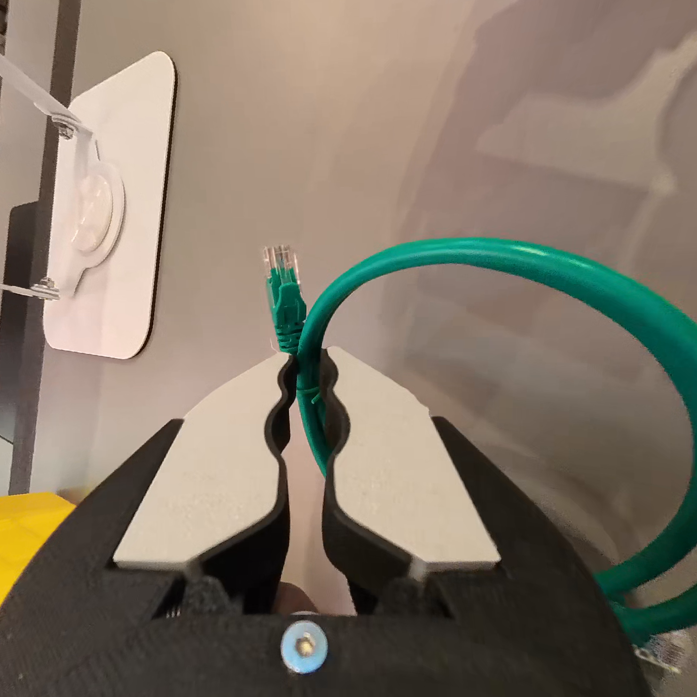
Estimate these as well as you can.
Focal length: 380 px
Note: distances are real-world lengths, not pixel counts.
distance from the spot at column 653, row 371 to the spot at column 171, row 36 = 36.0cm
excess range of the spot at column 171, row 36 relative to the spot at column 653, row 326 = 20.3cm
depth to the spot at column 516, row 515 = 7.1cm
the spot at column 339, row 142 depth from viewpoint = 20.8cm
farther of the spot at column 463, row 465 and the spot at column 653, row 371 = the spot at column 653, row 371
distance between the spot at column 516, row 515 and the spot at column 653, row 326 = 4.7cm
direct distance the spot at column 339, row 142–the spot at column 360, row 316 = 9.3cm
